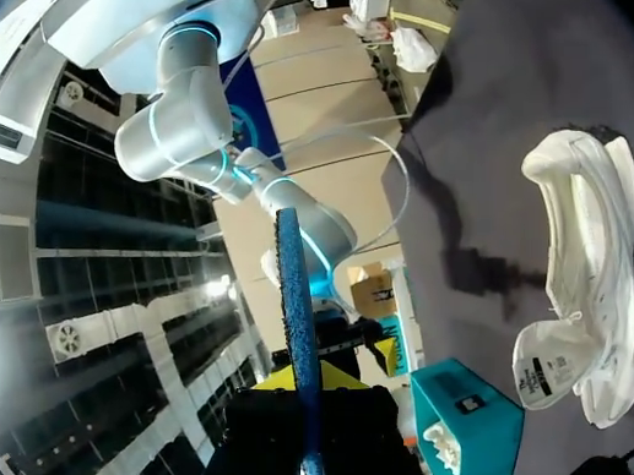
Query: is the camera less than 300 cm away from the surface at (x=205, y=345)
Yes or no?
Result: No
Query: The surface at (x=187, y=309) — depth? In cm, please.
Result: The surface at (x=187, y=309) appears at a camera distance of 602.4 cm.
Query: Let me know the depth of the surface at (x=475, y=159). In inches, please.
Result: The distance between the lens and the surface at (x=475, y=159) is 14.4 in.
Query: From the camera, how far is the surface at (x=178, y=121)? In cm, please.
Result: The z-distance from the camera to the surface at (x=178, y=121) is 29.6 cm.
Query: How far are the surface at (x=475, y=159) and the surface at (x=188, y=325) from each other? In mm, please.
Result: Taking depth into account, the surface at (x=475, y=159) and the surface at (x=188, y=325) are 7043 mm apart.
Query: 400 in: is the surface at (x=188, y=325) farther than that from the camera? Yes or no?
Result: No
